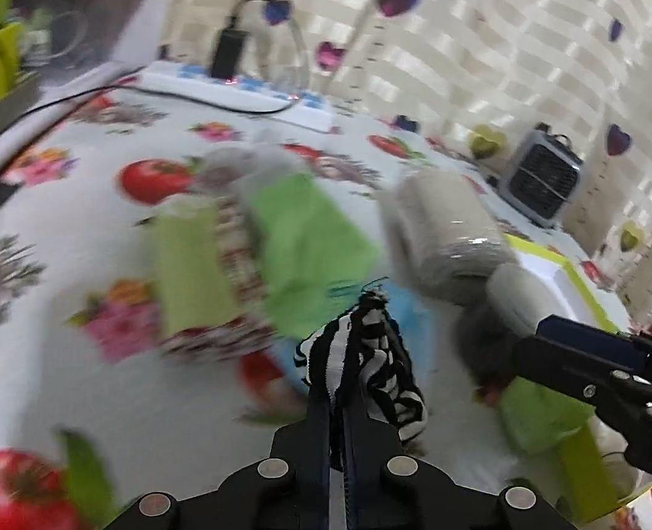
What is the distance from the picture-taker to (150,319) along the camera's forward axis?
18.5 cm

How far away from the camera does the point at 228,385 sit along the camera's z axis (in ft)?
0.575

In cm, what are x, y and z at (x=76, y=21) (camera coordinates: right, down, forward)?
(-32.5, -32.8, 34.0)

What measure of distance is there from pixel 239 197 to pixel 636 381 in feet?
0.749

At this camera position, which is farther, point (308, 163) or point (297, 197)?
point (308, 163)

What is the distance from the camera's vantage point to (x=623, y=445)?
181 mm

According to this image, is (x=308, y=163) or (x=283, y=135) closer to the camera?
(x=308, y=163)

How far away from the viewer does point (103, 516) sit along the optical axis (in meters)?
0.107

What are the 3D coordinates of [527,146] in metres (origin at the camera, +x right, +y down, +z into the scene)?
(0.310, -0.190, 0.511)

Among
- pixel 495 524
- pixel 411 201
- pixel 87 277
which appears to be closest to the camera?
pixel 495 524

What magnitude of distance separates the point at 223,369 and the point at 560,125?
28.29 inches

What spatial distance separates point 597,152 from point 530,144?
0.256 meters

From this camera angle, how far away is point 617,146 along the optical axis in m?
0.555

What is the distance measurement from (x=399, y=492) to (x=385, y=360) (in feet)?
0.168

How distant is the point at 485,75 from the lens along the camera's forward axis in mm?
534

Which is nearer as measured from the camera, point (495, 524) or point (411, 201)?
point (495, 524)

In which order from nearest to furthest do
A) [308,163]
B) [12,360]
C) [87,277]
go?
1. [12,360]
2. [87,277]
3. [308,163]

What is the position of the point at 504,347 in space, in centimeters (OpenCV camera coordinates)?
(11.4, 5.1, 22.0)

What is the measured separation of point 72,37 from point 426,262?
1.676ft

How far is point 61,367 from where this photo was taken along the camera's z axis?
0.145m

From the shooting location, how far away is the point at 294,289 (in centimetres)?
22.3

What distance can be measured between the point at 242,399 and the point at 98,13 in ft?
1.790

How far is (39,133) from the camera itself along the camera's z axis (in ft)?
0.943
